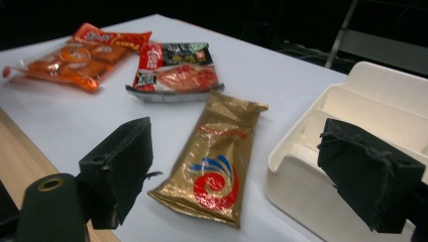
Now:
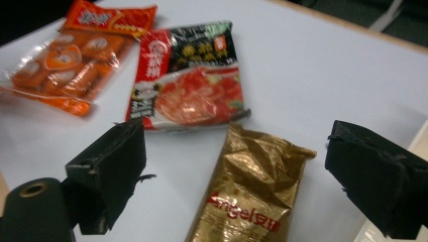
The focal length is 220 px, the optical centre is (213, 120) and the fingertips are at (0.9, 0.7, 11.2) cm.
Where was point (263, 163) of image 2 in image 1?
[233, 112]
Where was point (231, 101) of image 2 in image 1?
[210, 80]
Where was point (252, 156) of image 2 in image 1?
[226, 109]
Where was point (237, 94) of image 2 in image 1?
[214, 78]
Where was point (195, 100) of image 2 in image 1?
[186, 77]
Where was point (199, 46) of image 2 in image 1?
[184, 56]
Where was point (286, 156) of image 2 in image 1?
[248, 111]
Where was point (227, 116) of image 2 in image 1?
[208, 87]
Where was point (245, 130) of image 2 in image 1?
[221, 95]
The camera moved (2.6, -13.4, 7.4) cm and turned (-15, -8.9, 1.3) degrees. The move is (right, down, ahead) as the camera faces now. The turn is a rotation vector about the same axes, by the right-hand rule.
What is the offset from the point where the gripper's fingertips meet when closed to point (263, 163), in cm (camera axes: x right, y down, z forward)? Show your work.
Match in image 1: (233, 112)
Lens distortion: small
Without the rotation = (233, 112) rotated by (15, 8.9, -1.3) degrees = (269, 50)
Disparity in y = 50 - 163 = -113 px
Pixels from centre = 50 - 120 = -70 px
Depth = (focal length * move down - pixels from centre * move ahead) / disparity = (220 * (-13.4) - (-70) * 7.4) / (-113) = (-2948 - (-518)) / (-113) = -2430 / (-113) = 21.5 cm
Right of the camera = (x - centre x) * depth / focal length = (263 - 213) * 21.5 / 220 = 4.9 cm
Down from the camera = (y - centre y) * depth / focal length = (163 - 120) * 21.5 / 220 = 4.2 cm
Offset = (right, down, depth) - fingertips = (4.9, 4.2, 21.5) - (0.9, 0.7, 11.2) = (4.0, 3.5, 10.3) cm
Between the fingers? no
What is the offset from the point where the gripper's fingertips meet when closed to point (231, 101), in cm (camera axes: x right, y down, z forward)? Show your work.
Match in image 1: (210, 80)
Lens distortion: small
Without the rotation = (210, 80) rotated by (15, 8.9, -1.3) degrees = (244, 15)
Disparity in y = 15 - 101 = -86 px
Pixels from centre = 15 - 120 = -105 px
Depth = (focal length * move down - pixels from centre * move ahead) / disparity = (220 * (-13.4) - (-105) * 7.4) / (-86) = (-2948 - (-777)) / (-86) = -2171 / (-86) = 25.2 cm
Right of the camera = (x - centre x) * depth / focal length = (231 - 213) * 25.2 / 220 = 2.1 cm
Down from the camera = (y - centre y) * depth / focal length = (101 - 120) * 25.2 / 220 = -2.2 cm
Offset = (right, down, depth) - fingertips = (2.1, -2.2, 25.2) - (0.9, 0.7, 11.2) = (1.2, -2.9, 14.0) cm
Between the fingers? no
